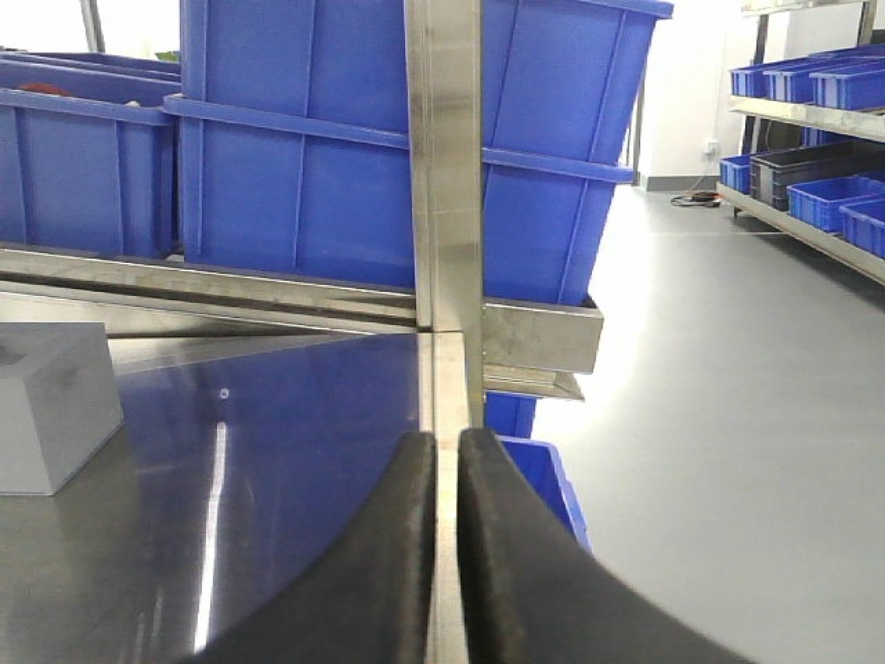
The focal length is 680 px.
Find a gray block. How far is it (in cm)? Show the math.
Pixel: (60, 400)
Edges: (61, 324), (61, 486)
Span in pixels = 486 − 324 = 162 px
Real span ≈ 10.9 cm
Distance from the camera = focal length × real span / span in pixels = 680 × 10.9 / 162 = 45.8 cm
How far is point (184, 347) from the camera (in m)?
0.64
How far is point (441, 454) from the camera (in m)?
0.46
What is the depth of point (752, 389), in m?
2.22
